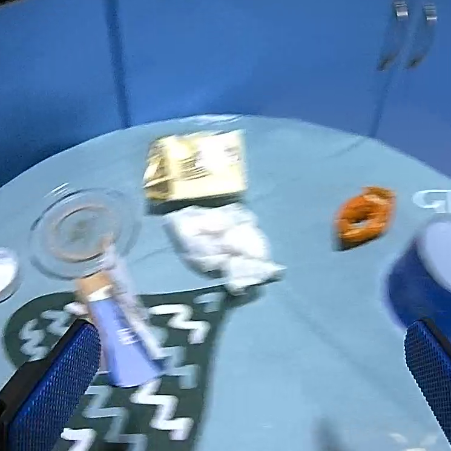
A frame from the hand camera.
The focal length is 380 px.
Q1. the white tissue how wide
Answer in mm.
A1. 48mm

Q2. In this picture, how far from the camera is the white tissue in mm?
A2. 233mm

